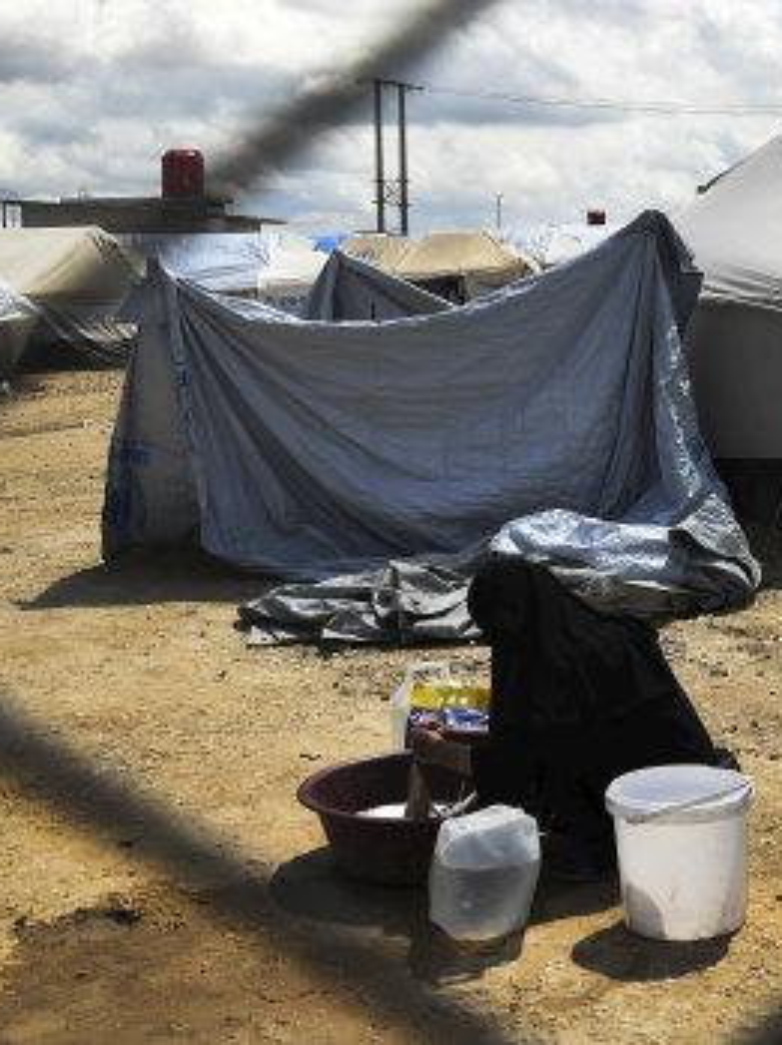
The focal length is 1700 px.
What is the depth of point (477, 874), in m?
3.803
